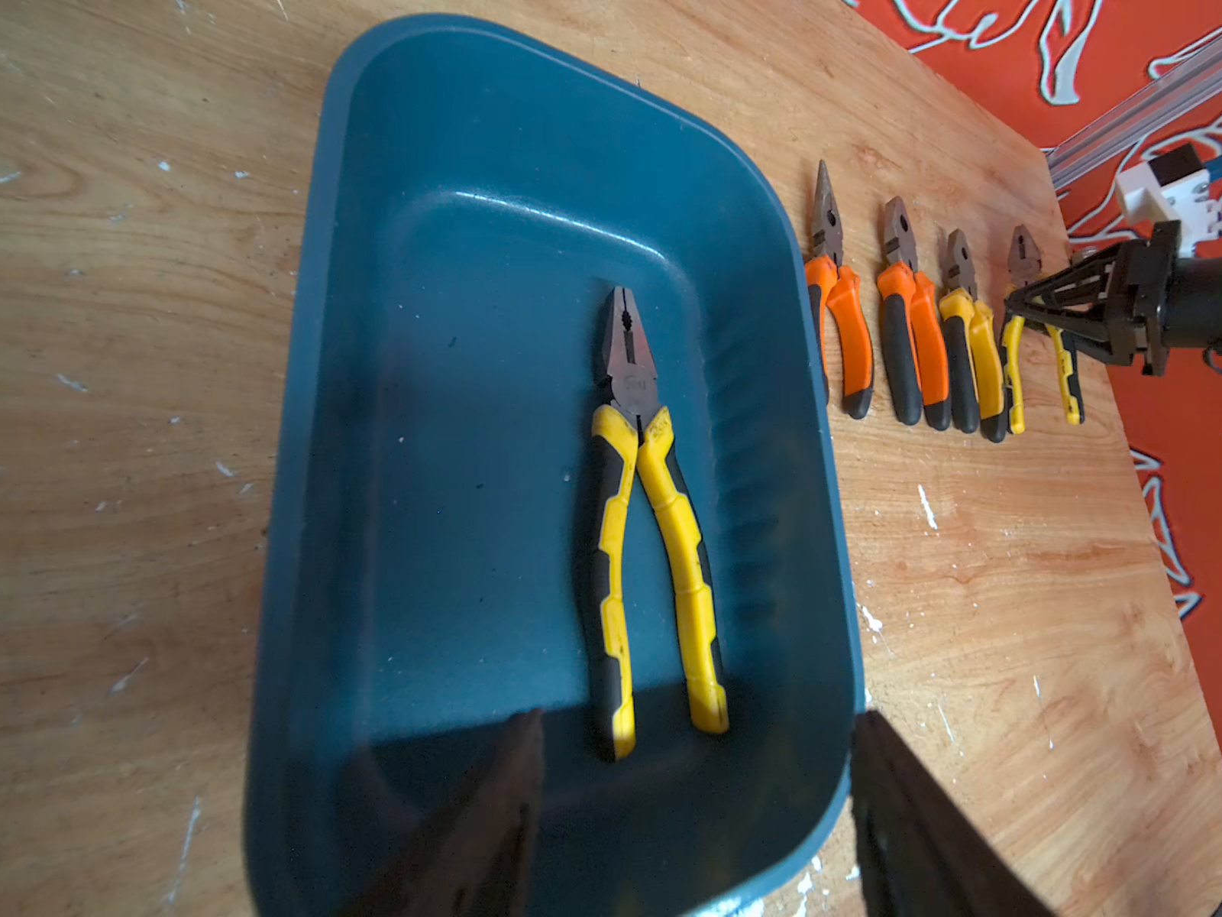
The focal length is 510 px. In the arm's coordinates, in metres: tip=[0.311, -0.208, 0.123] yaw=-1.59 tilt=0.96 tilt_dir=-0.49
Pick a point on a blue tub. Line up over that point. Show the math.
Blue tub: pixel (515, 186)
Where the gripper would land: (525, 693)
Offset right in the picture ≈ -0.028 m
Offset up in the picture ≈ 0.181 m
Picture right, in the arm's axes = (cos(yaw), sin(yaw)) = (cos(-1.59), sin(-1.59)) = (-0.019, -1.000)
Picture up, in the arm's axes = (-sin(yaw), cos(yaw)) = (1.000, -0.019)
Move = offset right × picture right + offset up × picture up = -0.028 × (-0.019, -1.000) + 0.181 × (1.000, -0.019) = (0.182, 0.025) m
Target = tip + move = (0.311, -0.208) + (0.182, 0.025) = (0.493, -0.183) m
Distance to move = √(0.182² + 0.025²) = 0.184 m
Lined up to begin with (within 0.02 m)? 0.184 ≥ 0.02, so no
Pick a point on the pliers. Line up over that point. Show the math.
Pliers: pixel (831, 278)
Where the gripper would land: (525, 693)
Offset right in the picture ≈ 0.151 m
Offset up in the picture ≈ 0.205 m
Picture right, in the arm's axes = (cos(yaw), sin(yaw)) = (cos(-1.59), sin(-1.59)) = (-0.019, -1.000)
Picture up, in the arm's axes = (-sin(yaw), cos(yaw)) = (1.000, -0.019)
Move = offset right × picture right + offset up × picture up = 0.151 × (-0.019, -1.000) + 0.205 × (1.000, -0.019) = (0.202, -0.155) m
Target = tip + move = (0.311, -0.208) + (0.202, -0.155) = (0.513, -0.363) m
Distance to move = √(0.202² + (-0.155)²) = 0.255 m
Lined up to begin with (within 0.02 m)? 0.255 ≥ 0.02, so no
